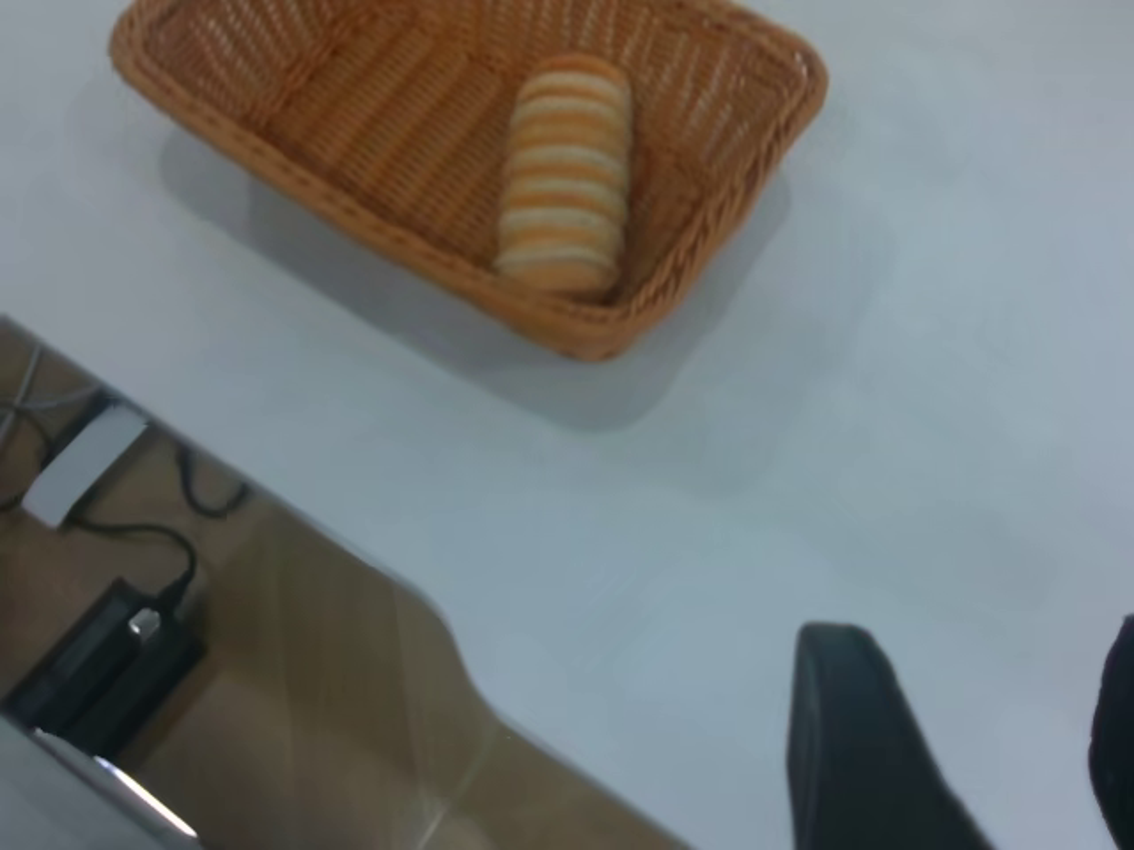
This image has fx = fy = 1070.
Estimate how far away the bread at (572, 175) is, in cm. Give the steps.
Real span ≈ 5.9 cm
Edge pixels: (505, 168), (627, 181)
Span in pixels = √((627 - 505)² + (181 - 168)²) = 123 px
Depth = focal length × real span / span in pixels = 1070 × 5.9 / 123 = 51.3 cm
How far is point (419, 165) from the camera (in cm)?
56.2
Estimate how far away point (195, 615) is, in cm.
136.2
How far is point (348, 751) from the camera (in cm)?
129.8
